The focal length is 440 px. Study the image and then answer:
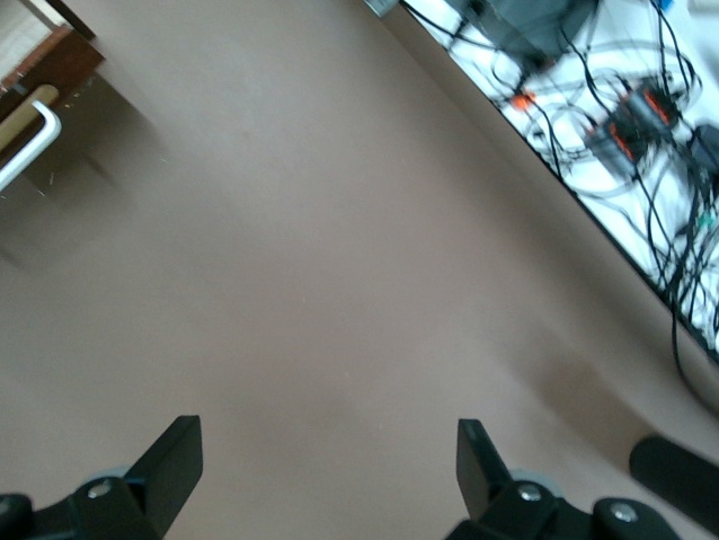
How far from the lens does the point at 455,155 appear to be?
670 millimetres

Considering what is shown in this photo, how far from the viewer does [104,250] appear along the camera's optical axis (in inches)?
24.18

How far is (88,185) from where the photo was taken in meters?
0.607

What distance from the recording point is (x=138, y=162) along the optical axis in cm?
61.4

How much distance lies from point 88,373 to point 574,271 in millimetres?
755

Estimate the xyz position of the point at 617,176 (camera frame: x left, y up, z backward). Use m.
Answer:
(-0.404, 0.147, -0.677)

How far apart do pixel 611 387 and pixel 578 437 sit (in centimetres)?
10.1

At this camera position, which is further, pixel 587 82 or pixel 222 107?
pixel 587 82

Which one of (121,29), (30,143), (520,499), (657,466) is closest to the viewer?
(520,499)

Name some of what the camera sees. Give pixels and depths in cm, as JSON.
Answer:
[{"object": "handle", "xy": [45, 134], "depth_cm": 45.4}]

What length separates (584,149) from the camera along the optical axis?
0.670m

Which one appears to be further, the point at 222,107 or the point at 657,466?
the point at 657,466

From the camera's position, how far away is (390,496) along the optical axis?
683 millimetres

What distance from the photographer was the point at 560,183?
2.246ft

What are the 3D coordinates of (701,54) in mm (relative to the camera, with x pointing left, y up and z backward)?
(-535, 337, -675)

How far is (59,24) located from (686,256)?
35.64 inches

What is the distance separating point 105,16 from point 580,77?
2.285 feet

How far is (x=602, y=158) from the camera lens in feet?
2.208
